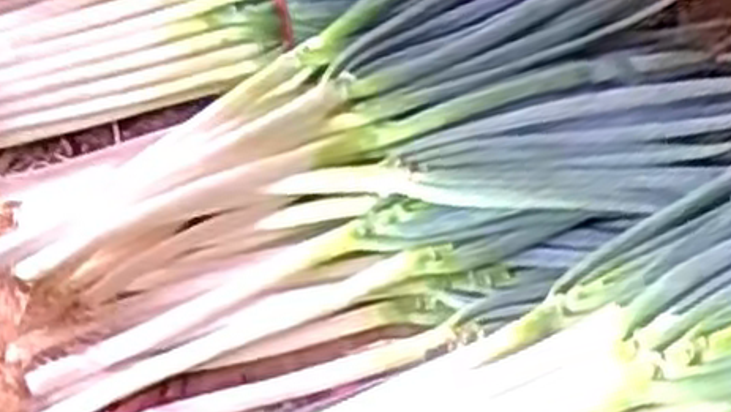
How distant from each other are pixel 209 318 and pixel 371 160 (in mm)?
229

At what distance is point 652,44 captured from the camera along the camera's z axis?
1.298m

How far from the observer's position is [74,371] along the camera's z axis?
3.410 ft

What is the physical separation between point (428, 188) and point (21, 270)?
393 millimetres

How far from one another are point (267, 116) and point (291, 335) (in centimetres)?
21.7

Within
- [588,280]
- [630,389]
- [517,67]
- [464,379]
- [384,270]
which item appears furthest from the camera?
[517,67]

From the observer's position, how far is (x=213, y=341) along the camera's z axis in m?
1.089

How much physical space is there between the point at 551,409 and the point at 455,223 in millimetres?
383

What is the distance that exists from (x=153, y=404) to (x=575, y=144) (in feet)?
1.606

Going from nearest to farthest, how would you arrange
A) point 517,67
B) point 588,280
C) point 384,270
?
point 588,280
point 384,270
point 517,67

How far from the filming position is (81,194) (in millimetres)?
1114

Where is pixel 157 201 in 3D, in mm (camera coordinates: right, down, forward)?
(-198, -4, 1087)

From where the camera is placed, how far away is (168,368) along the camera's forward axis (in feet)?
3.500

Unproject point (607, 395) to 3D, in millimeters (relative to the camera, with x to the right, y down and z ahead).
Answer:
(152, 120, 752)

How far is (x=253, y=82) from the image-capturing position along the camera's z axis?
4.071 feet

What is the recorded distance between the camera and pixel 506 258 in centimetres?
115.9

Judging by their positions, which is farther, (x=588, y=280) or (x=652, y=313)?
(x=588, y=280)

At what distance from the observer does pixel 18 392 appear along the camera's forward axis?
103.0 cm

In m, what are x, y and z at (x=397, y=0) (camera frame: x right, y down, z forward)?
(0.036, -0.235, 1.324)

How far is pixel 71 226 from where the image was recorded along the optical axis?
1.088 metres

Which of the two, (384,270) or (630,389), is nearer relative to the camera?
(630,389)

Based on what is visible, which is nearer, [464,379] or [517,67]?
[464,379]

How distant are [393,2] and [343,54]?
13.0 centimetres
